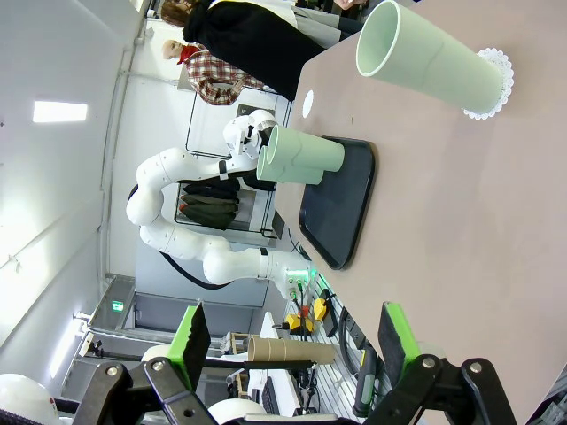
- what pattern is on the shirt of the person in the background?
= plaid
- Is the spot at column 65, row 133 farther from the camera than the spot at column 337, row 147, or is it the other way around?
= spot at column 65, row 133
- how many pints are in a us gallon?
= there are 8 pints in a us gallon.
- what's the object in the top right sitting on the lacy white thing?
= a pale green cup
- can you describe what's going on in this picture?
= a sideways view from a gripper shows a table with pale green cups and a black tray, with a white robot arm, people and a clothes rack in the background.
